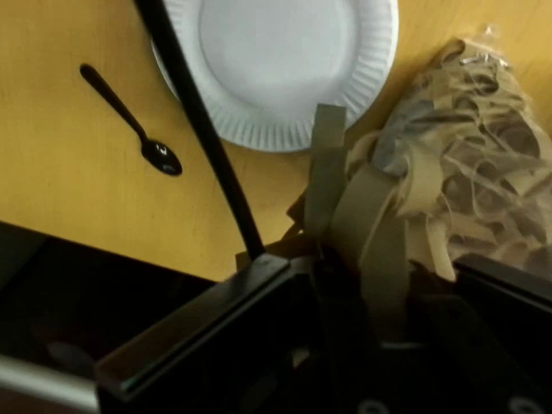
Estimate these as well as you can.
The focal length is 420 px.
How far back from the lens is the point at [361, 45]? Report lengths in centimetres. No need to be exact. Around 39 cm.
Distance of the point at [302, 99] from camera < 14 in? No.
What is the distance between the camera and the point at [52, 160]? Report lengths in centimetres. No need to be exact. Around 54 cm.
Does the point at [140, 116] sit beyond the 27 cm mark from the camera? Yes.
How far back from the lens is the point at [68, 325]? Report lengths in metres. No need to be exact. Around 1.21 m.
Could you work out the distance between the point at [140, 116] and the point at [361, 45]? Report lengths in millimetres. Around 256 mm.
